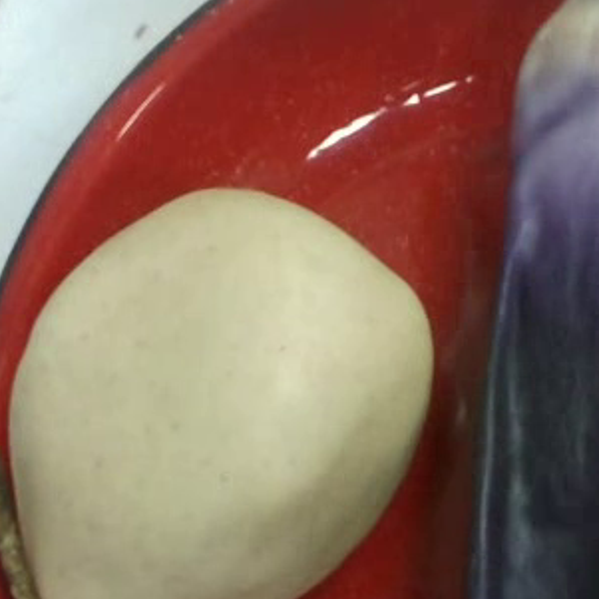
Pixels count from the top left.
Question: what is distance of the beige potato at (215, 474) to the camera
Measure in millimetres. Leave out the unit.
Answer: 201

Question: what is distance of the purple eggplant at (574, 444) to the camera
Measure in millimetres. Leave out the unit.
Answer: 220

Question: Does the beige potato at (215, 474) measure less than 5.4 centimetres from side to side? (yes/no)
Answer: No

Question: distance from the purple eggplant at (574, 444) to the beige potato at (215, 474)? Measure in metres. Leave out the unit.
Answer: 0.066

